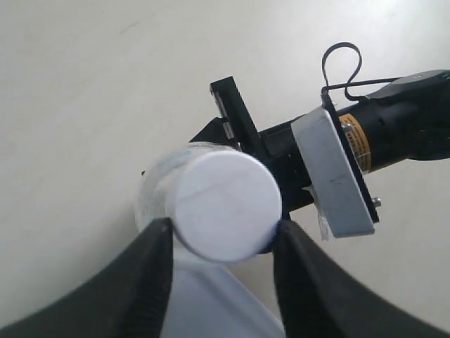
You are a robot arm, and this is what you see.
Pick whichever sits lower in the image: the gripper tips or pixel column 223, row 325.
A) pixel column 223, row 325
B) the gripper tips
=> A)
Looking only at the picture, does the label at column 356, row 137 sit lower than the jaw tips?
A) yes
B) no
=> B)
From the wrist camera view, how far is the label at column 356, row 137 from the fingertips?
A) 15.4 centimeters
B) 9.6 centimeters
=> A)
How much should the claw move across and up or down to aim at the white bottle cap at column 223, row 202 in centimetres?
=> 0.2 centimeters to the left, 1.8 centimeters up
